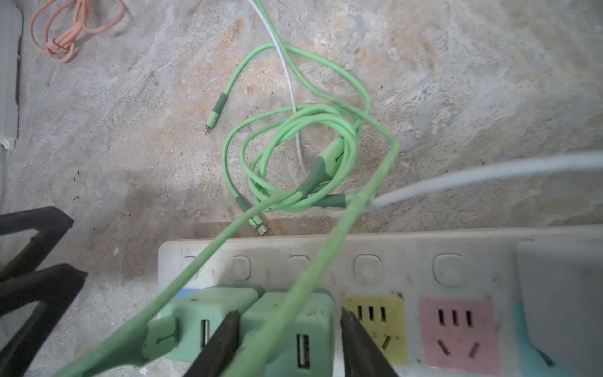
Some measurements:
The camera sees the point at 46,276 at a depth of 3.7 inches.
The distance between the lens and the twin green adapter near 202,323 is 4.0 inches.
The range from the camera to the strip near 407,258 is 4.7 inches.
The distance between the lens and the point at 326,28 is 7.0 inches.
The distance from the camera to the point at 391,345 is 4.7 inches.
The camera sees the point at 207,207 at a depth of 7.6 inches.
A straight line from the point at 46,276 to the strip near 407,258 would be 7.0 inches long.
